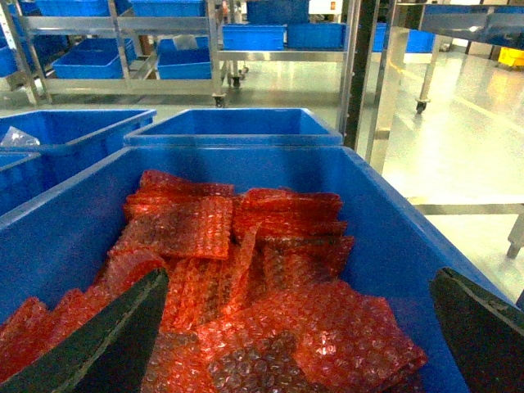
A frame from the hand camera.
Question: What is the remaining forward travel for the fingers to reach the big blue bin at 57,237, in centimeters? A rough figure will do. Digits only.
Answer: 17

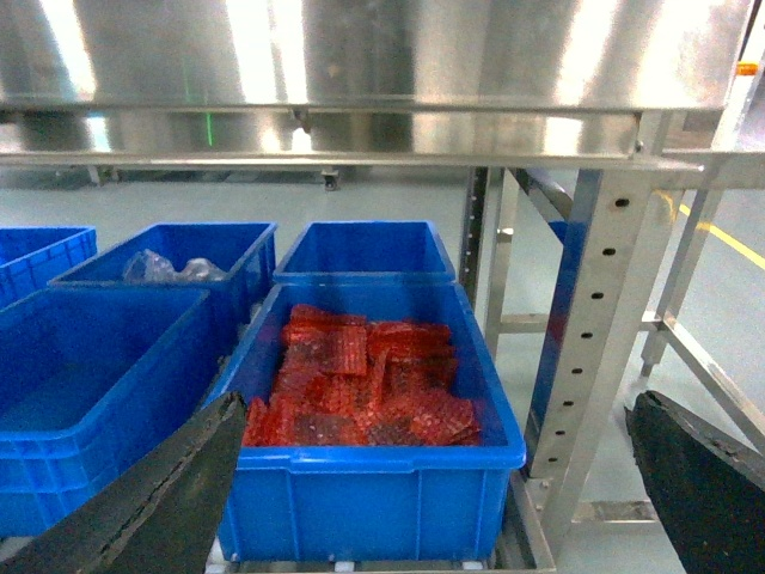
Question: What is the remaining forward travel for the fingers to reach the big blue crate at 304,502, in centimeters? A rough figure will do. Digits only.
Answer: 24

